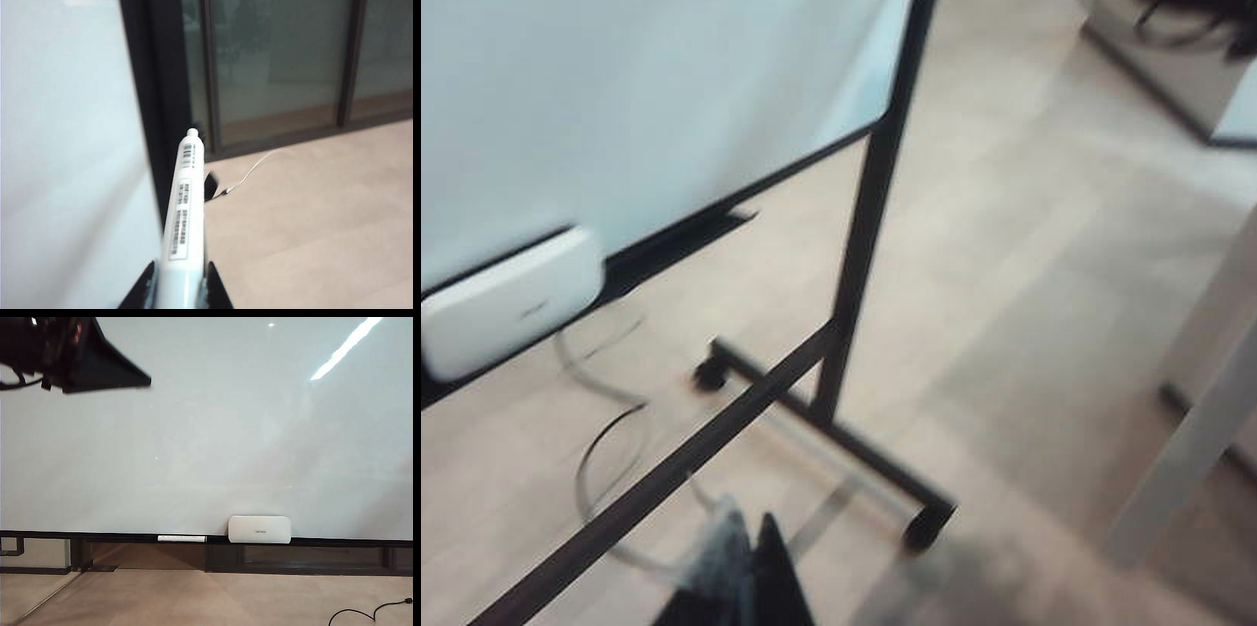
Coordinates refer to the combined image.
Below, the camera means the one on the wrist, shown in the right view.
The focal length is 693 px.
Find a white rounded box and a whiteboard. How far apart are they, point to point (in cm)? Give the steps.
White rounded box: pixel (507, 299), depth ≈ 45.1 cm
Whiteboard: pixel (588, 45), depth ≈ 44.7 cm
Difference across the image ≈ 17.1 cm
Depth difference = 45.1 − 44.7 = 0.4 cm
Total distance = √(difference across the image² + depth difference²) = √(17.1² + 0.4²) = 17.1 cm
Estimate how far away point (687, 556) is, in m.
1.087
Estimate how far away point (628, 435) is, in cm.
125.0
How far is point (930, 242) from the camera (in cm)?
186.3
